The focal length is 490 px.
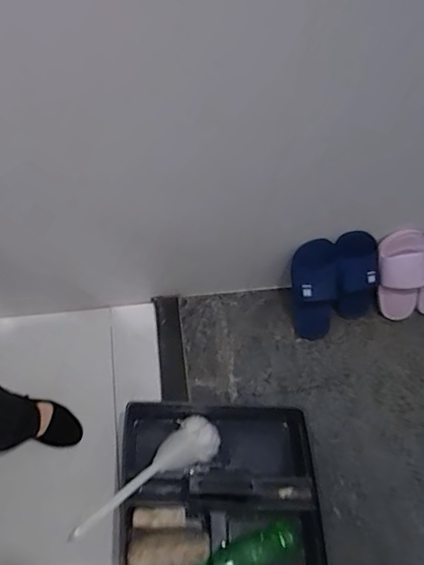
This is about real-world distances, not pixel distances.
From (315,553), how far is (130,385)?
19.31 inches

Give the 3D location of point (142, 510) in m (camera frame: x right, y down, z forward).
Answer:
(-0.136, 0.427, 0.960)

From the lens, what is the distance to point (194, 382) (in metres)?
1.16

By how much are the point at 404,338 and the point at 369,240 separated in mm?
284

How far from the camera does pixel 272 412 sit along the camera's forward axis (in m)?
1.07

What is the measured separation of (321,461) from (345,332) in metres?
0.31

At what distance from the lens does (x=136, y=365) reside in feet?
3.87

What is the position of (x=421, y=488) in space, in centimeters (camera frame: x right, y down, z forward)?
(42.4, 41.8, 111.6)

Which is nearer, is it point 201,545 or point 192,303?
point 201,545

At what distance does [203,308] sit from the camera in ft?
4.17

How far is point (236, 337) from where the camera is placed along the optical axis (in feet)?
4.07

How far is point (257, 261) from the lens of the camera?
119.8 cm

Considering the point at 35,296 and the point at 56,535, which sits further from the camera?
the point at 35,296

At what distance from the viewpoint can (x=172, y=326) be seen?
4.063 ft

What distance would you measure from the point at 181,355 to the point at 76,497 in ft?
1.25

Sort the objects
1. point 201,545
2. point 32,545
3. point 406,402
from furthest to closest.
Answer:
1. point 406,402
2. point 32,545
3. point 201,545

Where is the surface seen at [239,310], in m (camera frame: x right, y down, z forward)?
(0.063, 0.065, 1.272)

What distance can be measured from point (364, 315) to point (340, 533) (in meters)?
0.48

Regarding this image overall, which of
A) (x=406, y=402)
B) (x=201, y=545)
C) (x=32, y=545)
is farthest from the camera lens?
(x=406, y=402)

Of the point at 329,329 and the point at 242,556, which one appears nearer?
the point at 242,556

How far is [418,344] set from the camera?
1255 mm

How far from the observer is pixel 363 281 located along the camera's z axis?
116.4 centimetres

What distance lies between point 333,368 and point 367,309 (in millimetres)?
170
